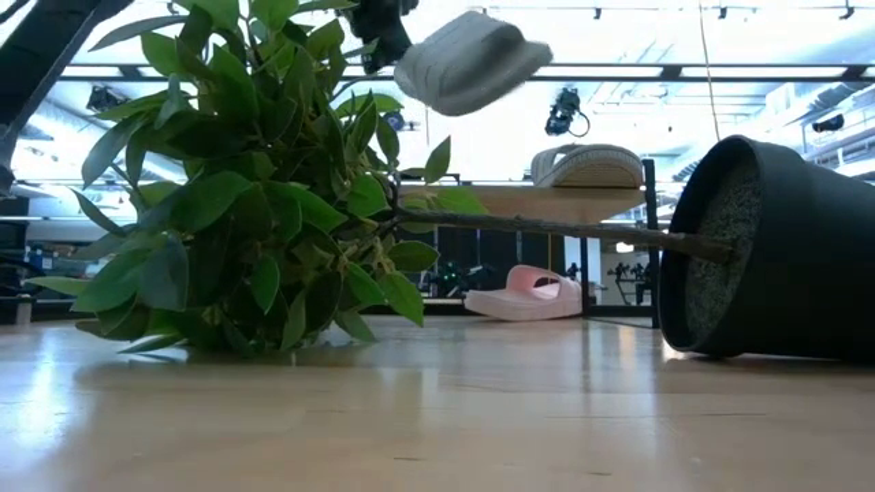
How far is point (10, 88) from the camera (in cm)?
39.9
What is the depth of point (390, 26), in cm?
57.0
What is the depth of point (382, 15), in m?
0.565
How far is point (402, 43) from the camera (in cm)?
56.7
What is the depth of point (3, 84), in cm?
39.7
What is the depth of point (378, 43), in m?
0.588
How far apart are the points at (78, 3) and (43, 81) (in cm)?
8.5
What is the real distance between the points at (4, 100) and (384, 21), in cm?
39.6
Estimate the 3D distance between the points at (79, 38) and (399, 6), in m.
0.347
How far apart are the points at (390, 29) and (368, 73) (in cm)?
9.8
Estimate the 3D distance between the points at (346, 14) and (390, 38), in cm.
8.0
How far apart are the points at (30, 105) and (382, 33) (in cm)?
37.1
